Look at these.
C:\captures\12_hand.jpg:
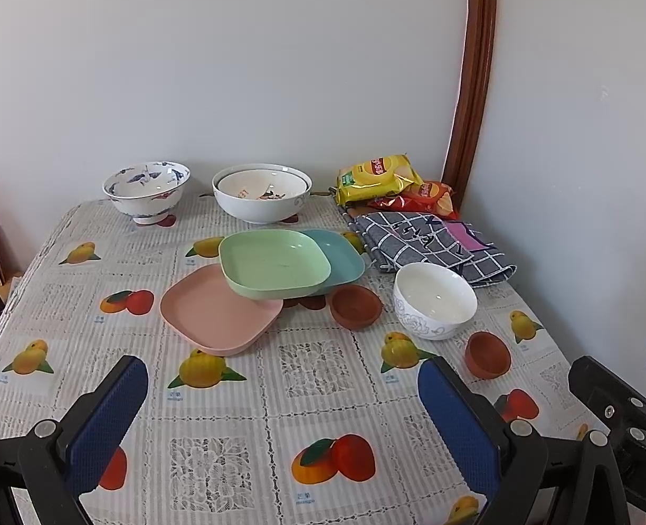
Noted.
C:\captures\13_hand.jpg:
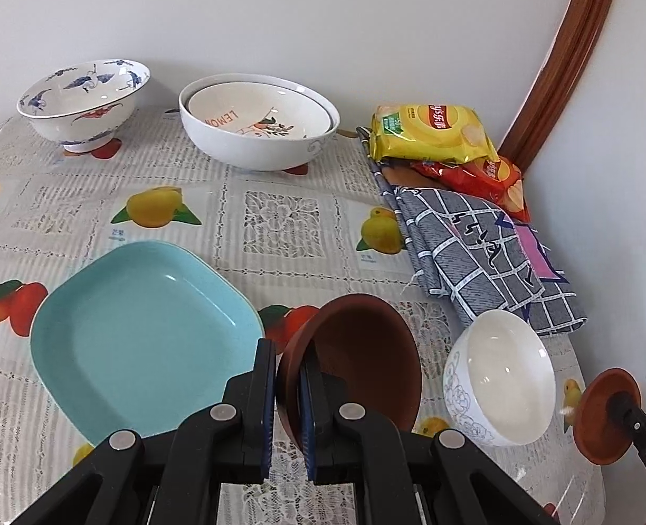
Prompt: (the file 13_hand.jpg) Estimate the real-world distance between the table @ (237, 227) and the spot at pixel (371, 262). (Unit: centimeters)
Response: I'd say 13.9 cm.

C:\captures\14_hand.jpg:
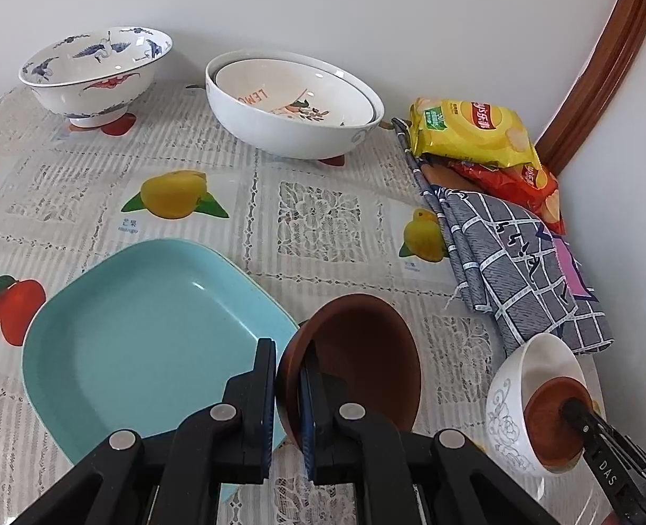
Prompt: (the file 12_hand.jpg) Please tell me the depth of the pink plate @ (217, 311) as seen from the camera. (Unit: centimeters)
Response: Estimated at 40.8 cm.

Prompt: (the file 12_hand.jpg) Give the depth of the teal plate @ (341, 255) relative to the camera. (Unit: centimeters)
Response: It's about 53.3 cm away.

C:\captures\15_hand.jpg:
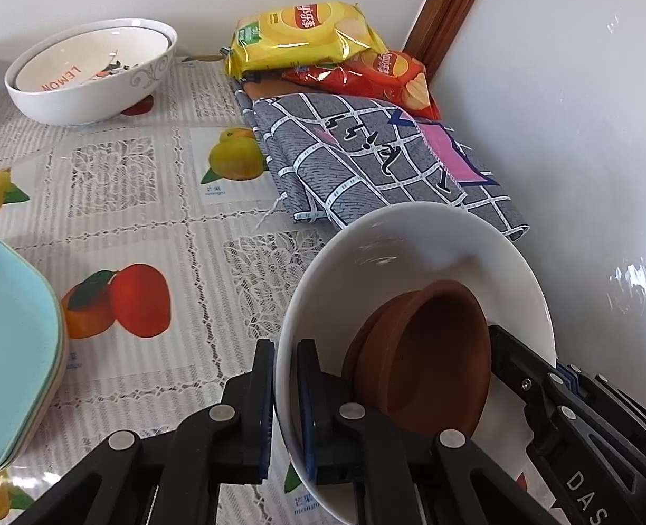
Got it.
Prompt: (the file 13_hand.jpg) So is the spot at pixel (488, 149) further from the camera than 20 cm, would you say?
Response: Yes.

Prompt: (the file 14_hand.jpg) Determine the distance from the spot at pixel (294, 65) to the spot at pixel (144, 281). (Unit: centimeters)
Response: Just about 33.3 cm.

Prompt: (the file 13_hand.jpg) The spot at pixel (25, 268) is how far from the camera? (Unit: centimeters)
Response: It's 20.1 cm away.

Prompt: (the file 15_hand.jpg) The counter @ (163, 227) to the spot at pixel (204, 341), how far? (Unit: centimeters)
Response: Looks like 9.3 cm.

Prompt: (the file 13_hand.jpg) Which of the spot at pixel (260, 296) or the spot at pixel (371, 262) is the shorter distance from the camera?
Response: That's the spot at pixel (260, 296).

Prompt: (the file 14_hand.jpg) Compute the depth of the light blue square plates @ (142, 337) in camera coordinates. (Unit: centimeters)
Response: About 16.9 cm.

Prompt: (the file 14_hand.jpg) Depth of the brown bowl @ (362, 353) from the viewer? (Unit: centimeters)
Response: I'd say 12.7 cm.

